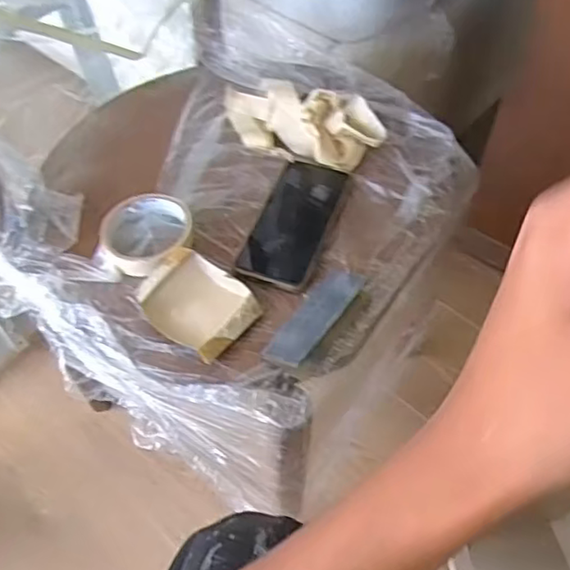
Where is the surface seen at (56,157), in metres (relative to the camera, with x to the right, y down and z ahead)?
(-0.267, -0.148, 0.746)

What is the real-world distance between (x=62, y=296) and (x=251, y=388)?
0.683ft

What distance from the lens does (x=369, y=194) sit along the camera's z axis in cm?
68.9

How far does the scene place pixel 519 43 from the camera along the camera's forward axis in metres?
0.952

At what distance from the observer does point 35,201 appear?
630 mm

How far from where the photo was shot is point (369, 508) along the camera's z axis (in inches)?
9.23

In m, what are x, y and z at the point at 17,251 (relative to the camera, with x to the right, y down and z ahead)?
(-0.270, -0.033, 0.639)

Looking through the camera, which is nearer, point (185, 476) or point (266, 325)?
point (266, 325)

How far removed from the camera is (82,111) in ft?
2.629

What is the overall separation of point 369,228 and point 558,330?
481mm

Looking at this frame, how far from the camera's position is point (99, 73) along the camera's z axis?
3.136 feet

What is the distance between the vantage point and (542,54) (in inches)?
37.15

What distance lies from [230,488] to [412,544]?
0.602 m

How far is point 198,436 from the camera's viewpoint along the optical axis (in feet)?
2.319

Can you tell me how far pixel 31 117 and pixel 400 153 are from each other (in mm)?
409

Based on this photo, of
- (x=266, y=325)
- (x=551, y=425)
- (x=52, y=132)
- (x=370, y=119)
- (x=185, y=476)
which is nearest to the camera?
(x=551, y=425)

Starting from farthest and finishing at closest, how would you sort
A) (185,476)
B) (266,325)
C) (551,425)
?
(185,476) > (266,325) > (551,425)

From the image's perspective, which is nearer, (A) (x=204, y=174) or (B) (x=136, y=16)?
(A) (x=204, y=174)

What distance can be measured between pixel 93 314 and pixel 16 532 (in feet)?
1.610

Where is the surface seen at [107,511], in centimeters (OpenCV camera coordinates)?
(-26.3, 33.6, 91.7)

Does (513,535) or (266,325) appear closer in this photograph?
(266,325)

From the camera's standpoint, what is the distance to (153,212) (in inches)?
26.90

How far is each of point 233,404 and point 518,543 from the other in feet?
1.666
